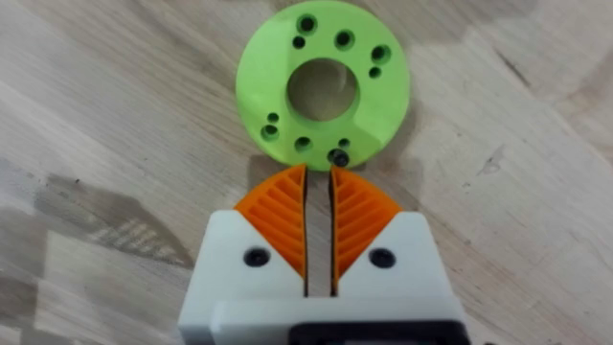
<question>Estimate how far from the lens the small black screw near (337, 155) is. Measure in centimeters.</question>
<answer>19.1 centimeters</answer>
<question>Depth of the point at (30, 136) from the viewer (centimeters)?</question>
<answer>20.8 centimeters</answer>
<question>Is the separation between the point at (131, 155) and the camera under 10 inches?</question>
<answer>yes</answer>
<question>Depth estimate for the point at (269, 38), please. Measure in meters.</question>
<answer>0.169 meters</answer>
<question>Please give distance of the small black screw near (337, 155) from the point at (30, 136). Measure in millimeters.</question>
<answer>183 millimeters</answer>
